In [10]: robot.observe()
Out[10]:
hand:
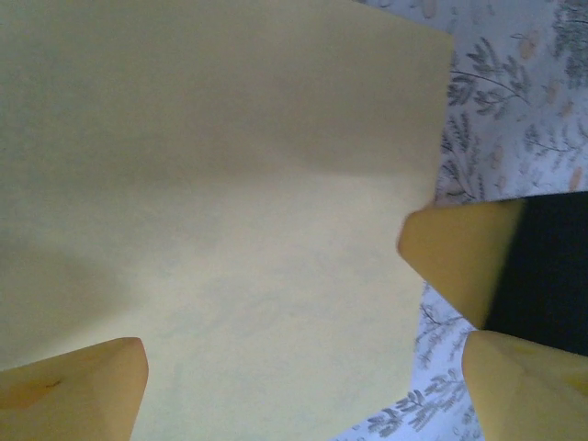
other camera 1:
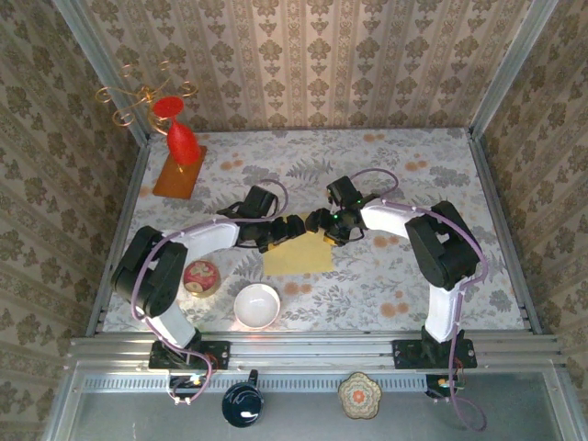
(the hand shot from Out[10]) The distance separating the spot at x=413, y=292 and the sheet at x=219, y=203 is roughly 12.1 cm.
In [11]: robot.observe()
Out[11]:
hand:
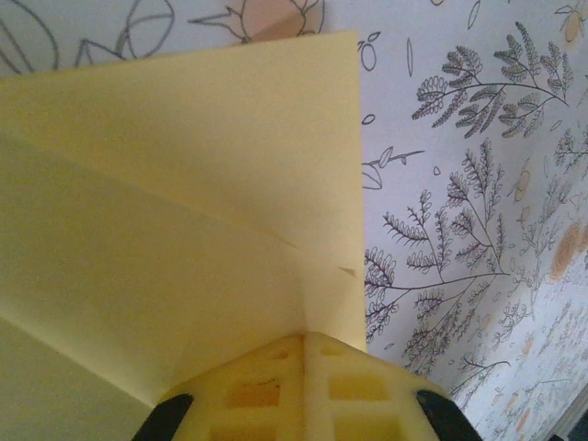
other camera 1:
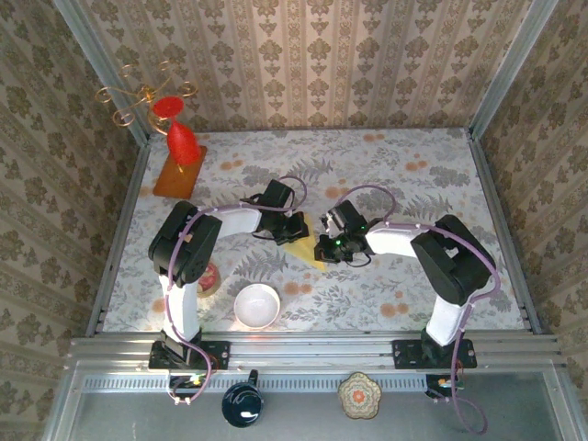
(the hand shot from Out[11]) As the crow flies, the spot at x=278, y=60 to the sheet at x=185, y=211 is 3.2 cm.
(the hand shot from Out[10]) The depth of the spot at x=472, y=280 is 9.3 cm.
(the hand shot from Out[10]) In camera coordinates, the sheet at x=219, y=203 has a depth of 11.8 cm.
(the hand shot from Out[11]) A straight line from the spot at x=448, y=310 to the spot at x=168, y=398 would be 11.6 cm long.
